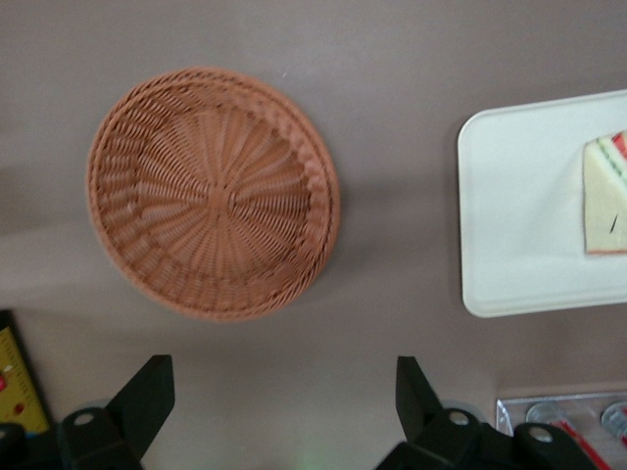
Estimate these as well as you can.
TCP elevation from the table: 33.5 cm
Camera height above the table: 47.4 cm
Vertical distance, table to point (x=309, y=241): 3.3 cm
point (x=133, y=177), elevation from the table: 1.7 cm
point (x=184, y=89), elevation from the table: 4.7 cm
